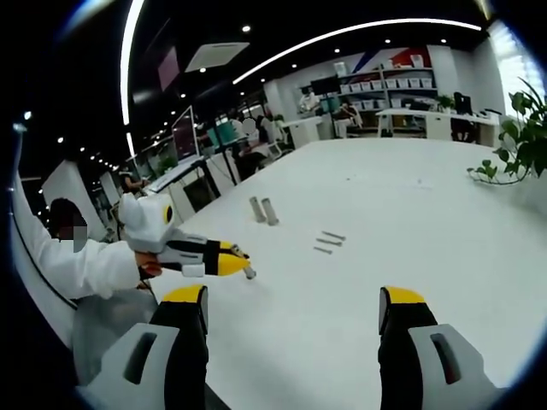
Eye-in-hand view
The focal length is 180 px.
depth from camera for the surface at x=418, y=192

14 inches.

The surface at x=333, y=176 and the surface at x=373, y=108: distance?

199 inches.

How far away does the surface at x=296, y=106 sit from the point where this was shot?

203 inches.

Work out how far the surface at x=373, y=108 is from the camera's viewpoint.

162 inches.

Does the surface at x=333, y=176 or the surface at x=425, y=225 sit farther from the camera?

The surface at x=333, y=176.

